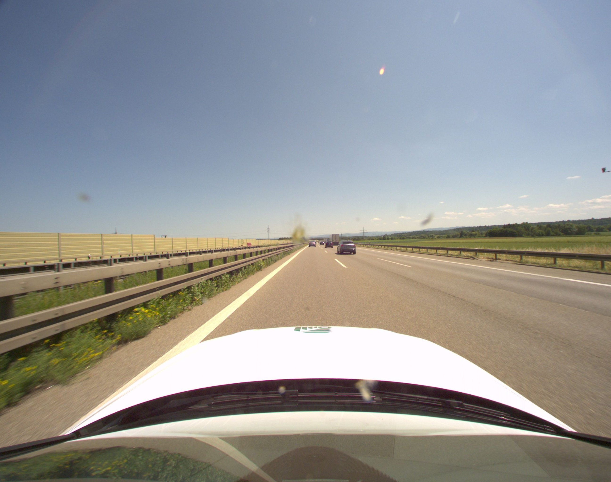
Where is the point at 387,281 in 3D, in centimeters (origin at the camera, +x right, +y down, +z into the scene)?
(286, 153, 837)

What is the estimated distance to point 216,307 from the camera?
531 centimetres

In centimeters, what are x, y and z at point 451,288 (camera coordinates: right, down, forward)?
(440, 150, 712)

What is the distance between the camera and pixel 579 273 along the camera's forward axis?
9814mm

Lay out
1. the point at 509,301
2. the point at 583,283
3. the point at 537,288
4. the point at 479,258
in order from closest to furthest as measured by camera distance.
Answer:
1. the point at 509,301
2. the point at 537,288
3. the point at 583,283
4. the point at 479,258

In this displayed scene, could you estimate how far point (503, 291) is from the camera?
6.66 meters

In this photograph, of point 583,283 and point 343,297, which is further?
point 583,283

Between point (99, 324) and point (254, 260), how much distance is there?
915 centimetres

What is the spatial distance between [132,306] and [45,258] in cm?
3132

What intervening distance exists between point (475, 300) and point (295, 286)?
5.00 m

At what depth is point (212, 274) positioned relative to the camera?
23.5 feet

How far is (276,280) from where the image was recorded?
8890mm

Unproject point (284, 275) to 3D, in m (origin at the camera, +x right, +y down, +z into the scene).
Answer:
(-1.13, 1.58, 10.07)

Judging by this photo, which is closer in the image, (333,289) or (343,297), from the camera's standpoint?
(343,297)

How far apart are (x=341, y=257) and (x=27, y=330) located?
18.5m

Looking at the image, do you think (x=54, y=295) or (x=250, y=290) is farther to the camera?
(x=250, y=290)

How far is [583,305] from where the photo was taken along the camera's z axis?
5119mm

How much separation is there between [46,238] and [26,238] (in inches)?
66.9

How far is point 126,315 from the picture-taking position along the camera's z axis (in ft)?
12.9

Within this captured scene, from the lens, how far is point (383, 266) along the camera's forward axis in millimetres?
13311

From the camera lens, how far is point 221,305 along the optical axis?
548cm

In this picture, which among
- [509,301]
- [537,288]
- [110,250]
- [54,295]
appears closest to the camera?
[54,295]

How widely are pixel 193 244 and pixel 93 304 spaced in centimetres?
5539
